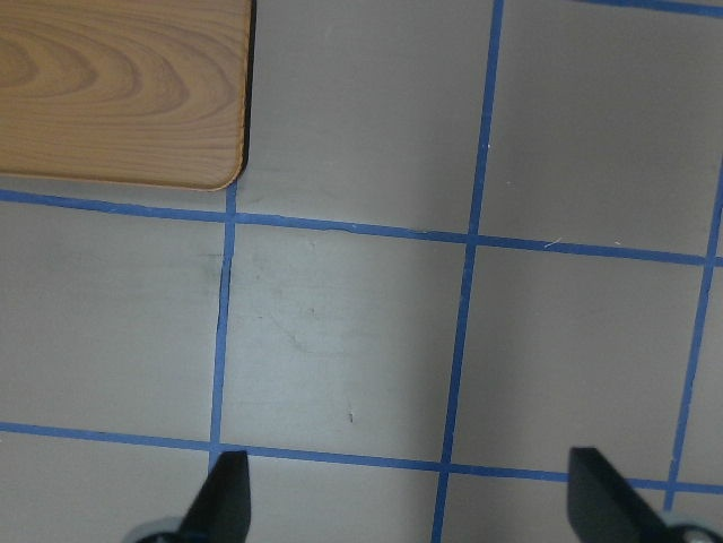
How far is the spot at (351, 351) from me, looking through this camera?
(A) 96 centimeters (B) 173 centimeters (C) 53 centimeters (D) 29 centimeters
-> (C) 53 centimeters
Depth estimate for the spot at (8, 335), please.
(A) 53 centimeters (B) 84 centimeters
-> (A) 53 centimeters
distance the spot at (43, 337) and the spot at (351, 351)
(A) 259 centimeters (B) 63 centimeters (C) 31 centimeters (D) 128 centimeters
-> (C) 31 centimeters
